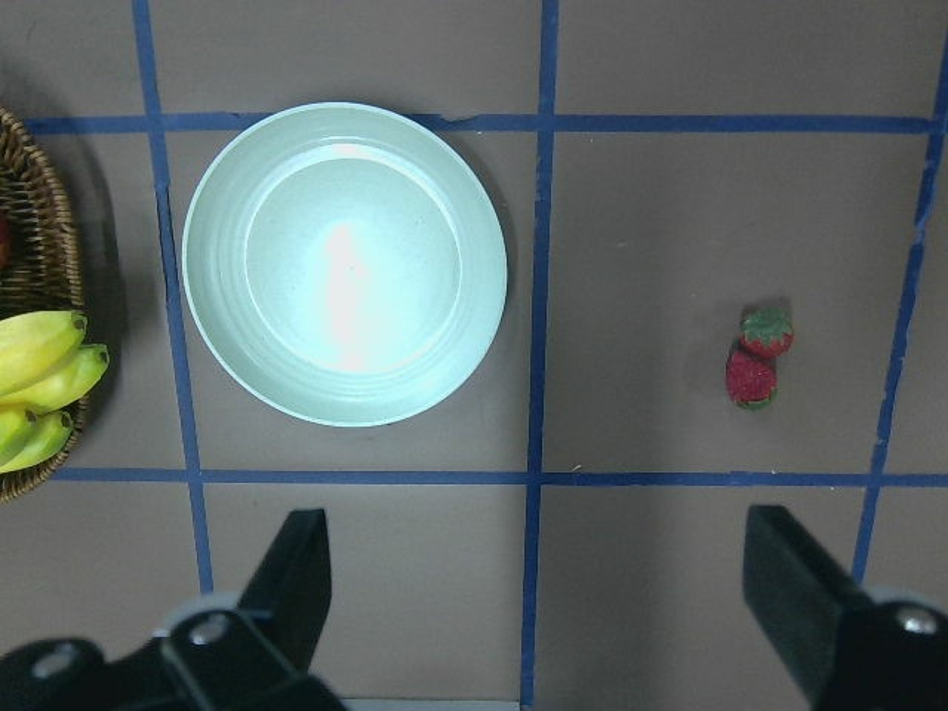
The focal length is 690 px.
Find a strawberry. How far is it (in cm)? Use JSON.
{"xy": [765, 329], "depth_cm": 43.2}
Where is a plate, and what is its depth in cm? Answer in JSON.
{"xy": [344, 259], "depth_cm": 43.9}
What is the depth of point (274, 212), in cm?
42.9
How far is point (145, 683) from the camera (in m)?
0.095
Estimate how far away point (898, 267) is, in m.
0.444
